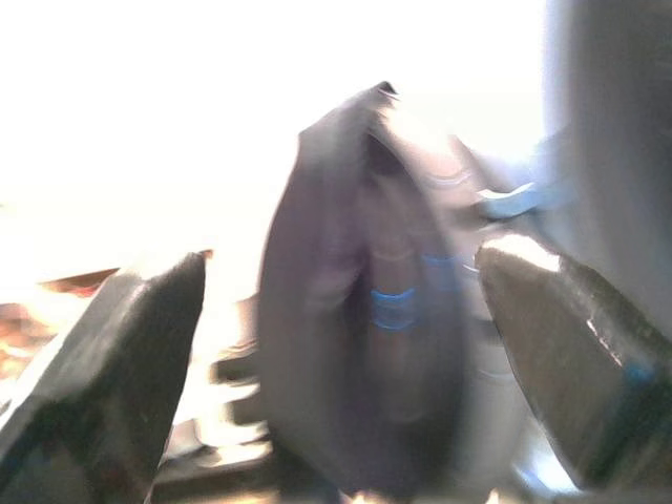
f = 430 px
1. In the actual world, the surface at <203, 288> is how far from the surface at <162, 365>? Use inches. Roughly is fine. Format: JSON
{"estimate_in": 1}
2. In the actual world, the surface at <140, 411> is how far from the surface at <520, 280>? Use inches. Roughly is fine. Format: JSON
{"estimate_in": 3}
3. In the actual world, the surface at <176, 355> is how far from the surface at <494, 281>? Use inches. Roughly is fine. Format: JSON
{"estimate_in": 3}
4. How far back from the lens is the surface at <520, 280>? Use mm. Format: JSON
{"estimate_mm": 83}
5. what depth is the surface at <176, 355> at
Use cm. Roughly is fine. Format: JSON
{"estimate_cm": 8}
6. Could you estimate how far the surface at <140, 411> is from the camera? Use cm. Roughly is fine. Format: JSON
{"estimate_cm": 7}
